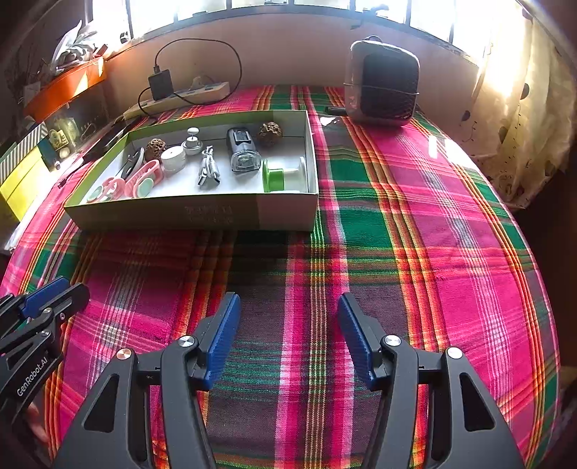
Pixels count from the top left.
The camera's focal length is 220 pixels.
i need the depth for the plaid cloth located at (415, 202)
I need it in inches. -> 7.0 in
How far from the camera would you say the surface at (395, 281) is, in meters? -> 0.133 m
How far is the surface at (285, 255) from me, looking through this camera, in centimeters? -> 14.5 cm
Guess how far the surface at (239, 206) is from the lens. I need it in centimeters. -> 13.6 cm
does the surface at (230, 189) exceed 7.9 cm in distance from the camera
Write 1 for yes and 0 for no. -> 1
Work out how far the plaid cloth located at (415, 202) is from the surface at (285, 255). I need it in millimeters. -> 131 mm
